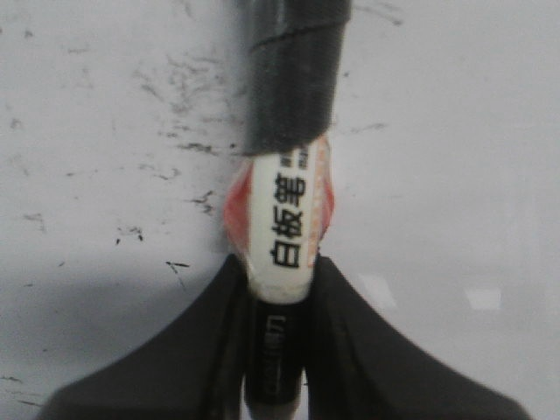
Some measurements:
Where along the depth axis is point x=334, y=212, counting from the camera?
Approx. 12.1 cm.
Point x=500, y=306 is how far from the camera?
Approx. 13.1 cm.
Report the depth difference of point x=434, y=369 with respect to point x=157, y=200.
Approx. -5.2 cm.
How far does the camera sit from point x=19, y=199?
Approx. 12.3 cm.
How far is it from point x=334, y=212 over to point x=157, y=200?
Approx. 5.0 cm.
